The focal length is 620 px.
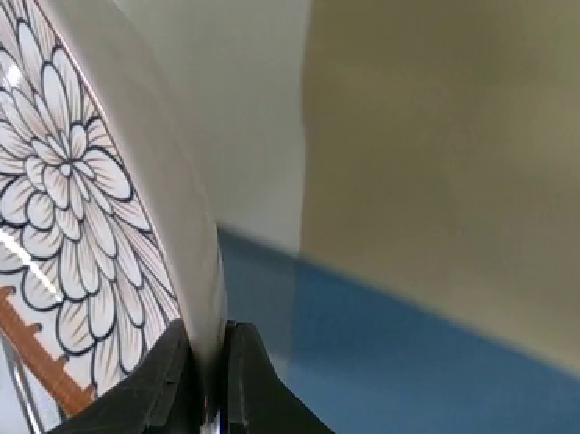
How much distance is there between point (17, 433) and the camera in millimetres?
485

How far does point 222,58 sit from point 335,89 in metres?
0.046

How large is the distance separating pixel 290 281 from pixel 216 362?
0.133m

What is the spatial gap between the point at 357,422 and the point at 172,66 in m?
0.167

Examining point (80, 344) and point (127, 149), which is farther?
point (80, 344)

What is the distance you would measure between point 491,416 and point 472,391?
0.036ft

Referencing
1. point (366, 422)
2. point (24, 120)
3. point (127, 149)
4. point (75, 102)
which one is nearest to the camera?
point (127, 149)

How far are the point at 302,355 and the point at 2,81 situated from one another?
0.528 ft

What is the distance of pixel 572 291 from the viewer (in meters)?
0.192

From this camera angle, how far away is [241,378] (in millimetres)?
103

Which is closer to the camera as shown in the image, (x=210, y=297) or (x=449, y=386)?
(x=210, y=297)

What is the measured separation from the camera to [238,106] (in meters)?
0.234

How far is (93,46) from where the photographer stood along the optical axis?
0.105 metres

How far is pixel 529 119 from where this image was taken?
0.597ft

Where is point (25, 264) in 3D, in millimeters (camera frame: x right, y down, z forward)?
(-110, 20, 246)

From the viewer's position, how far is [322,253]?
0.241 m

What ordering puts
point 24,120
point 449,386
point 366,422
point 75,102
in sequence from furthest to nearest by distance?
point 366,422 → point 449,386 → point 24,120 → point 75,102

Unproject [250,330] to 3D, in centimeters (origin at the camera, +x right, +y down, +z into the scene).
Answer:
(-0.9, 2.6, 13.7)

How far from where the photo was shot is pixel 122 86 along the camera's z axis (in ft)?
0.359

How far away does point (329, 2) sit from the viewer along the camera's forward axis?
0.657 feet

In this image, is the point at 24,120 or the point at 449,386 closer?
the point at 24,120

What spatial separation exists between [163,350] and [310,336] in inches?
5.79

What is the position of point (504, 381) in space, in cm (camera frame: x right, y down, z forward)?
(7.4, 5.7, 21.6)
